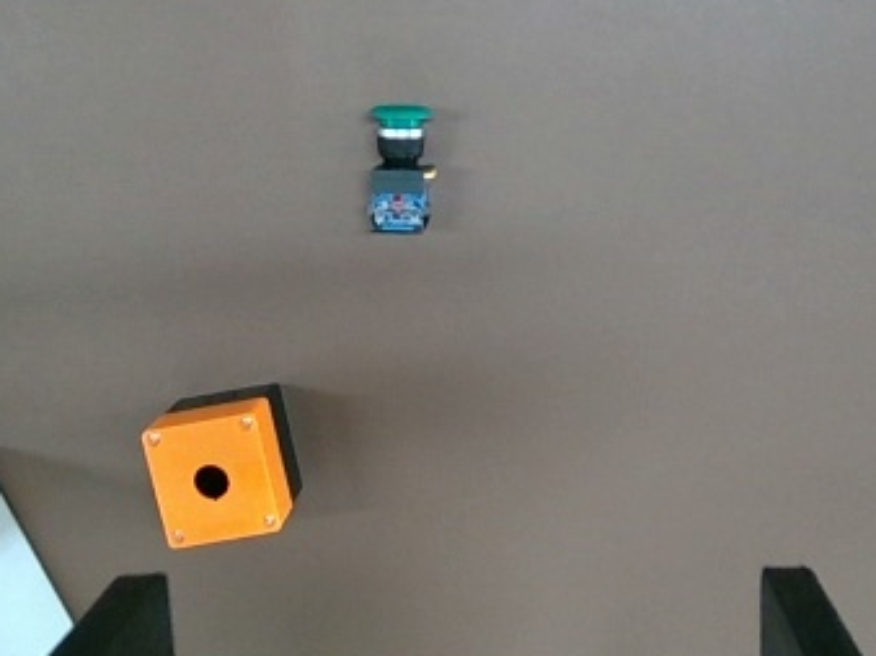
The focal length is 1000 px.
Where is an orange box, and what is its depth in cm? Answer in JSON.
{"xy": [220, 450], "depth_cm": 61.1}
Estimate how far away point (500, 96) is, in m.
0.640
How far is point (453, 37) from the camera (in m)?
0.635
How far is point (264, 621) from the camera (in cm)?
69.5
